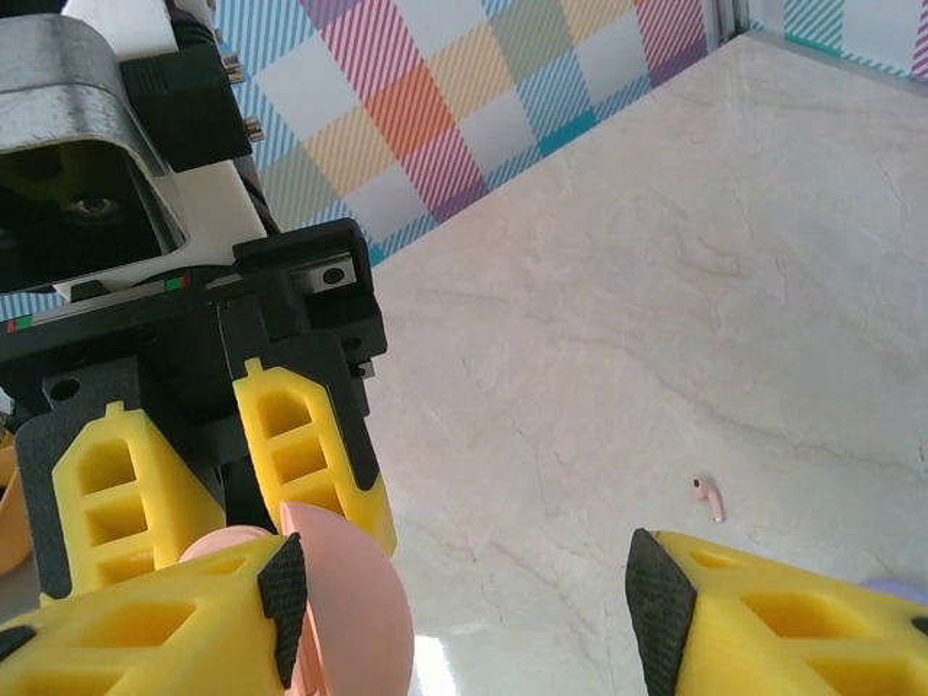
For the pale pink earbud at (703, 486), what's the left/right correction for the gripper?
right by 17.0 cm
